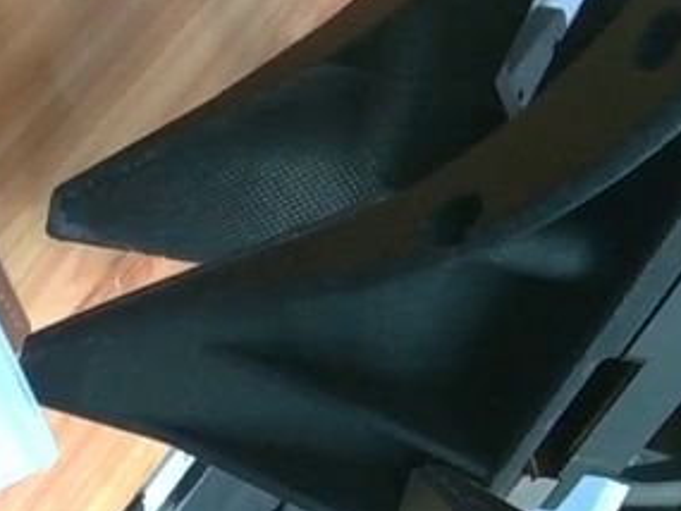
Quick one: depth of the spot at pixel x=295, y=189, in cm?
21.1 cm

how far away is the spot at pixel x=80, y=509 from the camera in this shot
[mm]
260 mm

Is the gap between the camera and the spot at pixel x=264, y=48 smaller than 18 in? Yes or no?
yes

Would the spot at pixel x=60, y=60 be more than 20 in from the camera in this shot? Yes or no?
no

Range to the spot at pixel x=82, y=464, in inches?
10.1 in

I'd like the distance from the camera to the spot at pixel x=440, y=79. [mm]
199 mm

